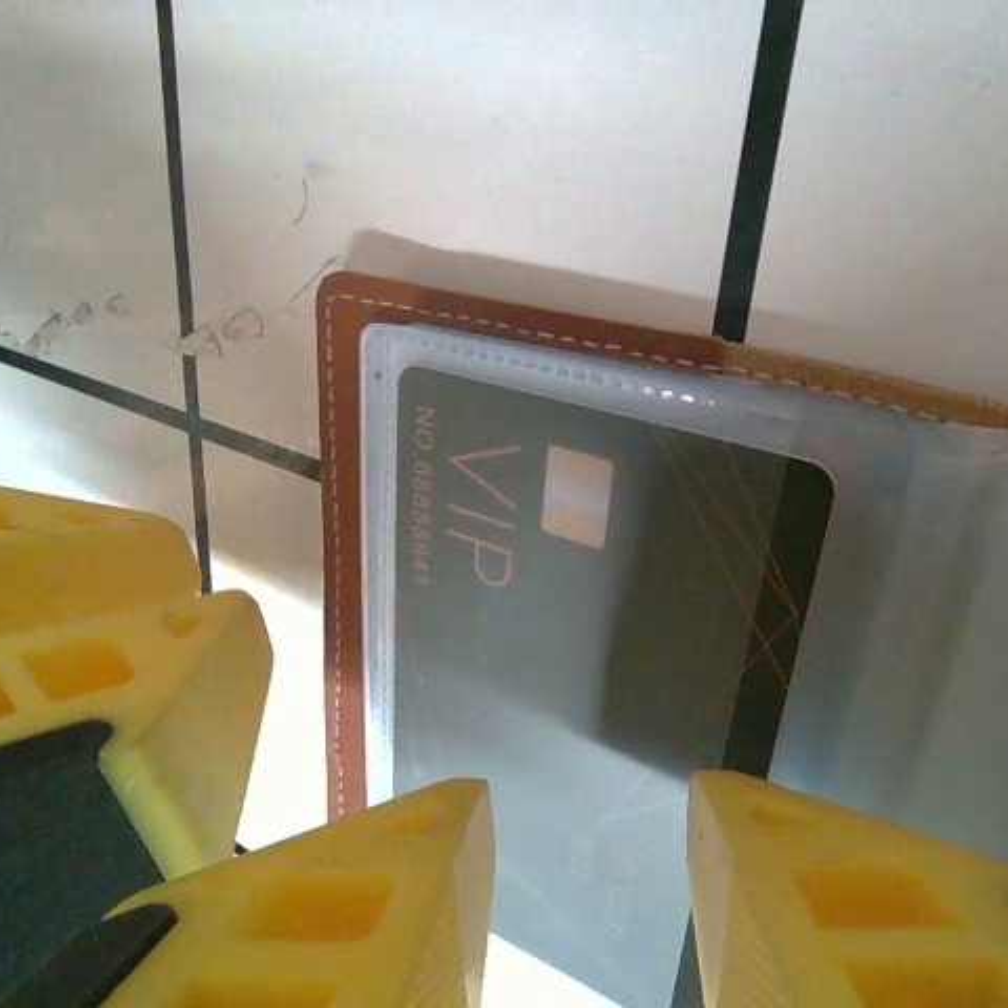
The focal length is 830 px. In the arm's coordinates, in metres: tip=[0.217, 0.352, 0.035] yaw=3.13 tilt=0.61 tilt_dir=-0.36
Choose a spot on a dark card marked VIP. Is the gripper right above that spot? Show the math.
Dark card marked VIP: pixel (603, 599)
Going straight down, the gripper lands at: (634, 774)
Gap right in the picture ≈ -0.004 m
Gap up in the picture ≈ 0.023 m
Picture right, in the arm's axes = (cos(yaw), sin(yaw)) = (cos(3.13), sin(3.13)) = (-1.000, 0.012)
Picture up, in the arm's axes = (-sin(yaw), cos(yaw)) = (-0.012, -1.000)
Move = gap right * picture right + gap up * picture up = -0.004 * (-1.000, 0.012) + 0.023 * (-0.012, -1.000) = (0.004, -0.023) m
Goal = tip + move = (0.217, 0.352) + (0.004, -0.023) = (0.221, 0.329) m
Length of the move = sqrt(0.004^2 + (-0.023)^2) = 0.023 m
Lined up (within 0.02 m)? 0.023 >= 0.02, so no
